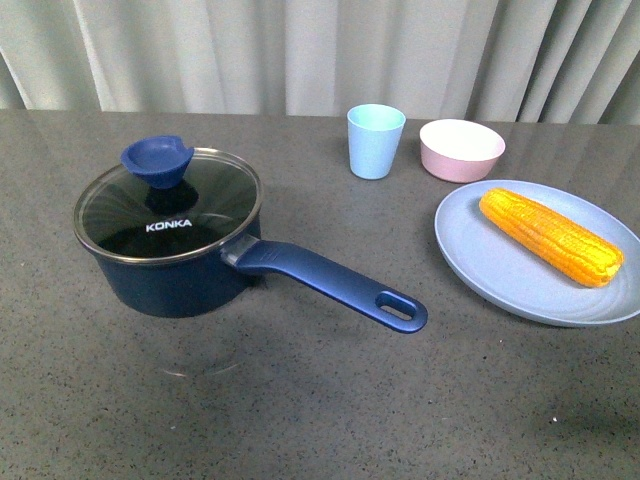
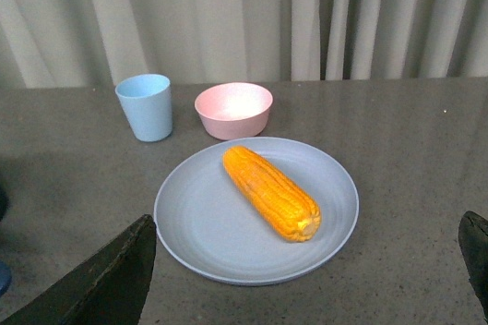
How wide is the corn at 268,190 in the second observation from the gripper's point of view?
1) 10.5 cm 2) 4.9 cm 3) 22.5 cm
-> 2
